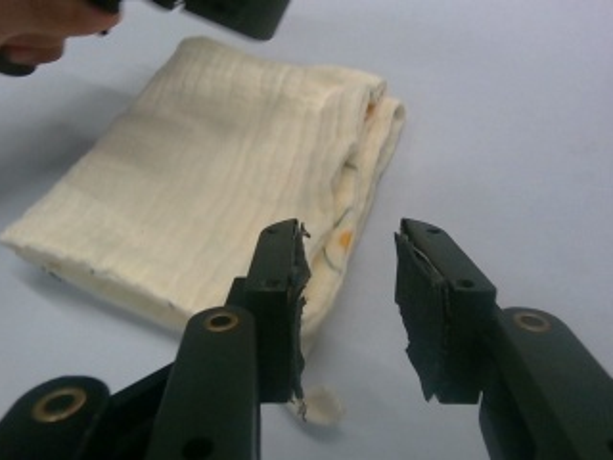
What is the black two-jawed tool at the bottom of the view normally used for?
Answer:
Gripping and picking things up
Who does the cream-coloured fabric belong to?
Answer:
I can't tell who owns it from the photo.
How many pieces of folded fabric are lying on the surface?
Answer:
There is one piece of folded fabric.
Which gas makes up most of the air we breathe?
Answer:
Nitrogen
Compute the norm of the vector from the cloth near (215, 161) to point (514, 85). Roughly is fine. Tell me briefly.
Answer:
The direct distance between the cloth near (215, 161) and point (514, 85) works out to 16 cm.
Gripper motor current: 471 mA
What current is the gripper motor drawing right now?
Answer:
471 mA
